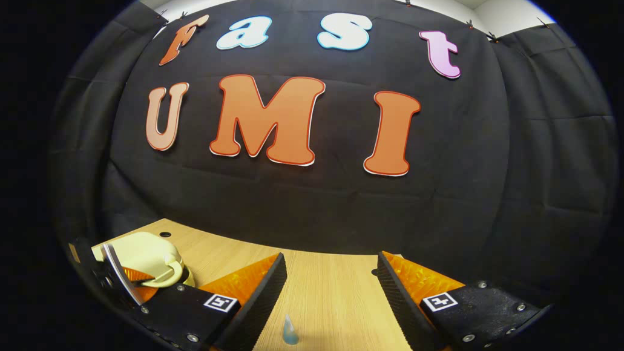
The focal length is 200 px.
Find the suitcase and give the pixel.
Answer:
(146,252)

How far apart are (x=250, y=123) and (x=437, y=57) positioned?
0.735 metres

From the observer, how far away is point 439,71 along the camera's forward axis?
1.636 ft

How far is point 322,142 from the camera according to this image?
1.901ft

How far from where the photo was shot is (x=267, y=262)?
132 millimetres

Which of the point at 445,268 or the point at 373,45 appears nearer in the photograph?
the point at 373,45

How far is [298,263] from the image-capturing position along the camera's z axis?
0.603 meters

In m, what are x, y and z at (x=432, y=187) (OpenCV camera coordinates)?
(0.421, 0.053, 0.590)

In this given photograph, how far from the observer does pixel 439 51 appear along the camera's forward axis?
47.7 centimetres

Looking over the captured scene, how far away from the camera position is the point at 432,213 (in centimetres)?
60.9

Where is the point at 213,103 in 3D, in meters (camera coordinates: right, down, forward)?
(-0.350, -0.278, 0.578)

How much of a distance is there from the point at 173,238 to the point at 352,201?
2.358 feet

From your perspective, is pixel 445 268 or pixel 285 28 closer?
pixel 285 28

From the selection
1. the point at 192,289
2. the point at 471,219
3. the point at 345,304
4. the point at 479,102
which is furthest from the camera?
the point at 471,219

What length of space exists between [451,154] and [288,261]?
0.716 m

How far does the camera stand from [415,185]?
593 millimetres

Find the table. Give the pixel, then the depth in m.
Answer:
[333, 309], 0.380 m

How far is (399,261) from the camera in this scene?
0.386ft

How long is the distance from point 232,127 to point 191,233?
0.526 meters
